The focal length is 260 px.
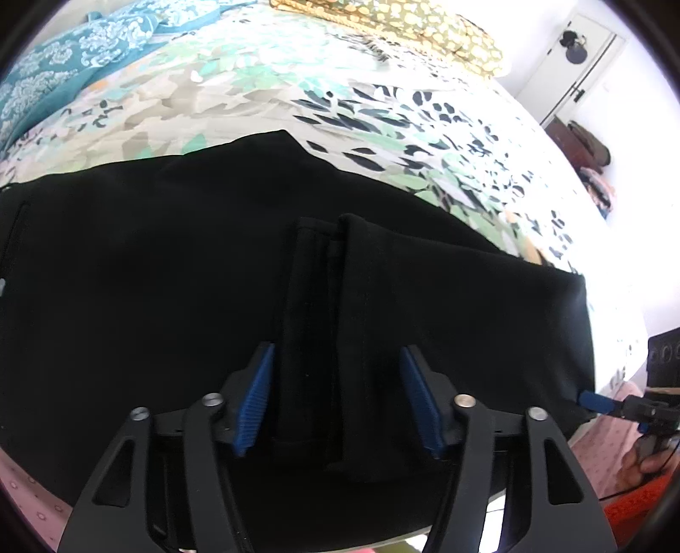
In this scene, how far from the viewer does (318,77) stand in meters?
0.331

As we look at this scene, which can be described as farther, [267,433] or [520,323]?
[520,323]

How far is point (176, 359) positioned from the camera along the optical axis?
0.108 m

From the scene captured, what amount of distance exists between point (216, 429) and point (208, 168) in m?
0.161

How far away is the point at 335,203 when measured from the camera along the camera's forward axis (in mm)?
173

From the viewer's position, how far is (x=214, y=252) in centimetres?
13.3

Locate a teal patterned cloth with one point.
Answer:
[63,64]

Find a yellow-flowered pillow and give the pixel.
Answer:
[425,25]

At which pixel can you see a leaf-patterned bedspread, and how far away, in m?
(264, 85), 0.279 m

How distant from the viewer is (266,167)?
166 mm

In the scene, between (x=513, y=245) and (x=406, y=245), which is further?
(x=513, y=245)

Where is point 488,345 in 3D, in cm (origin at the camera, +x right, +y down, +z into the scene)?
(10.4, 4.4, 15.6)

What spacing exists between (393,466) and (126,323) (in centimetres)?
15.8

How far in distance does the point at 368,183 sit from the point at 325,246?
7.3 centimetres

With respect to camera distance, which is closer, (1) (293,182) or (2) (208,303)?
(2) (208,303)

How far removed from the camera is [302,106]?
0.274 m

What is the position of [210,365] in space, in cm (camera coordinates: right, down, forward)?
(-6.1, 4.1, 11.2)

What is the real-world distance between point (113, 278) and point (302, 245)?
0.115 metres

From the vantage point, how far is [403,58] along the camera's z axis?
0.534 m

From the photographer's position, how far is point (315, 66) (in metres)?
0.349
